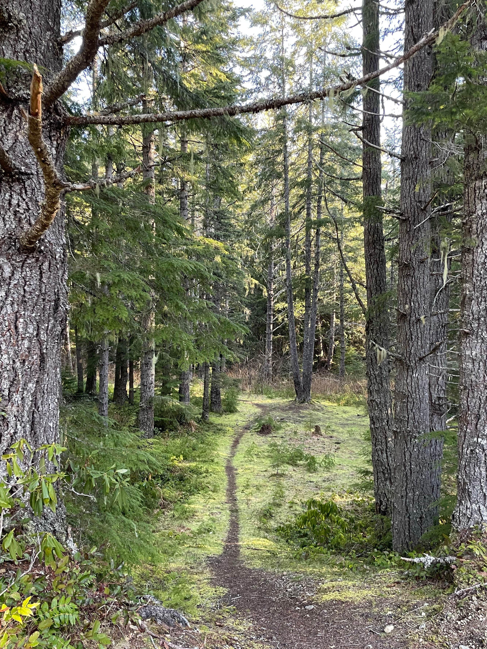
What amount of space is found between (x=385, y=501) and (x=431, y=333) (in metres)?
3.20

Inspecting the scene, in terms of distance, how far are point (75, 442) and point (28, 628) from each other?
5.09 feet

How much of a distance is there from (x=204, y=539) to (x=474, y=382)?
4778 millimetres

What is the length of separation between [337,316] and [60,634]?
29.6 metres

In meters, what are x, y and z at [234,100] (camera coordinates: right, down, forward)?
(-0.16, -4.25, 8.04)

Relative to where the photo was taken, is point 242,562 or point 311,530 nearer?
point 242,562

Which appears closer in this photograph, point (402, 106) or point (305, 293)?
point (402, 106)

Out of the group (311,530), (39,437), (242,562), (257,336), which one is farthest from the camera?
(257,336)

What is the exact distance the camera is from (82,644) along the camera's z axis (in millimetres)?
2295

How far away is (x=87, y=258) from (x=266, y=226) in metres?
16.5

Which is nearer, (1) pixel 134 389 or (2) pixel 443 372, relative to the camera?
(2) pixel 443 372

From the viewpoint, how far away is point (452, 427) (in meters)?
5.42

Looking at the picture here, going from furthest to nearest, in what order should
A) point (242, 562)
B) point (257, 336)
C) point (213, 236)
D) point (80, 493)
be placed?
1. point (257, 336)
2. point (213, 236)
3. point (242, 562)
4. point (80, 493)

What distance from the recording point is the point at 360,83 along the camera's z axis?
267 centimetres

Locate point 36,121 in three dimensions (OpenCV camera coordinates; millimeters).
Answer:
(-967, -950, 2009)

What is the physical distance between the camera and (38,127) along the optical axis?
2.02m

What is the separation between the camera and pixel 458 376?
5202 mm

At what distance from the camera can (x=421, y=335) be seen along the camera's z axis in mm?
5433

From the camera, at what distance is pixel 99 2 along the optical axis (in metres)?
2.28

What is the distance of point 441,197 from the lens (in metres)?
5.95

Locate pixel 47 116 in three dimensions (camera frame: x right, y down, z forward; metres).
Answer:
(-1.46, -1.55, 3.20)

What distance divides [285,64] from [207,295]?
10248mm

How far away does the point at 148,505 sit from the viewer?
7.76 m
